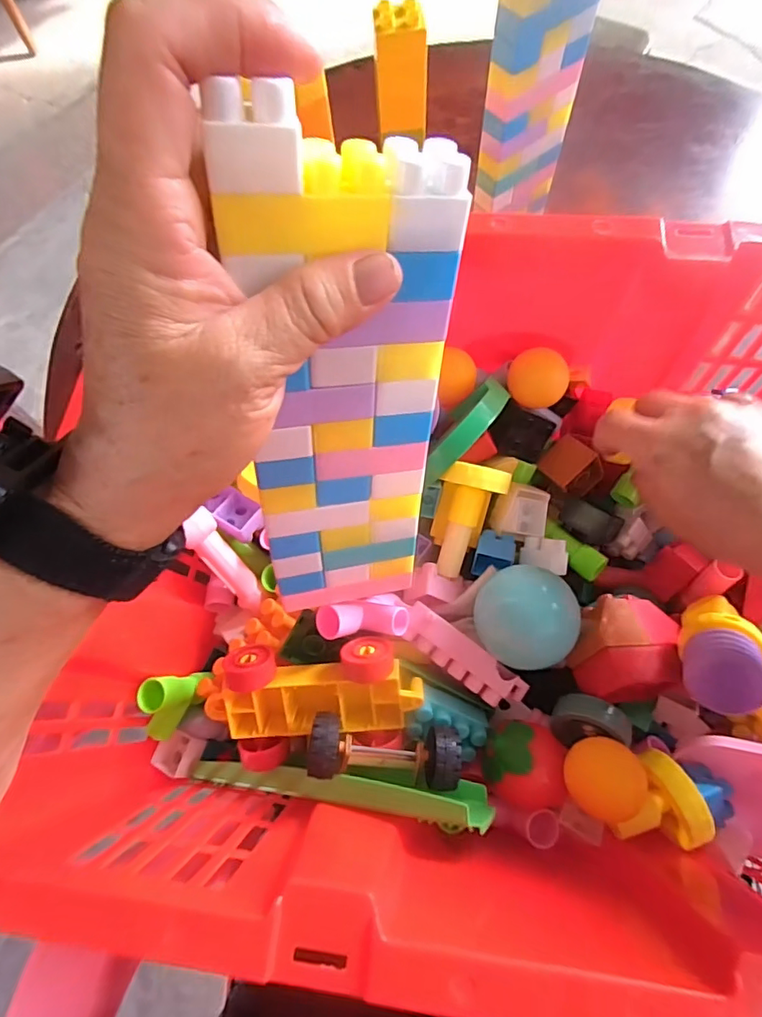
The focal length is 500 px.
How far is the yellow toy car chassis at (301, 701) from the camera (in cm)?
27.6
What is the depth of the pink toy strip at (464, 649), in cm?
29.2
